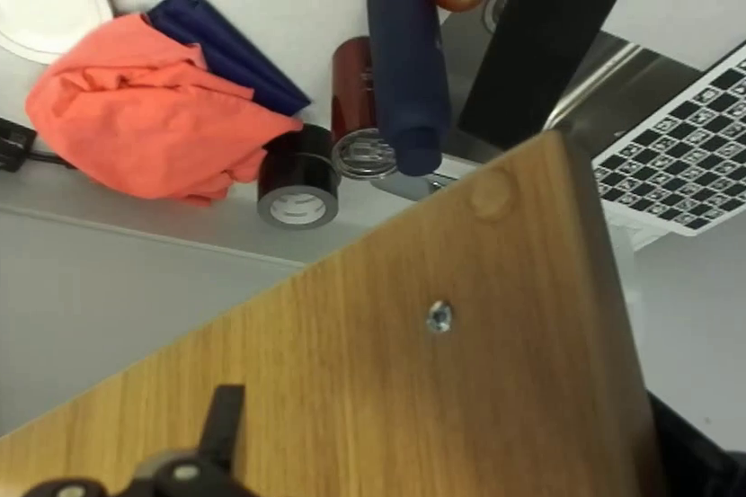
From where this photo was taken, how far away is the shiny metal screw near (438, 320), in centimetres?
16.2 centimetres
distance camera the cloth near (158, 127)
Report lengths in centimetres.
84.3 centimetres
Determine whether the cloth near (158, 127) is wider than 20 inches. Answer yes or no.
No
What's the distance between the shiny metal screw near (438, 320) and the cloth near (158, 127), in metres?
0.754 metres
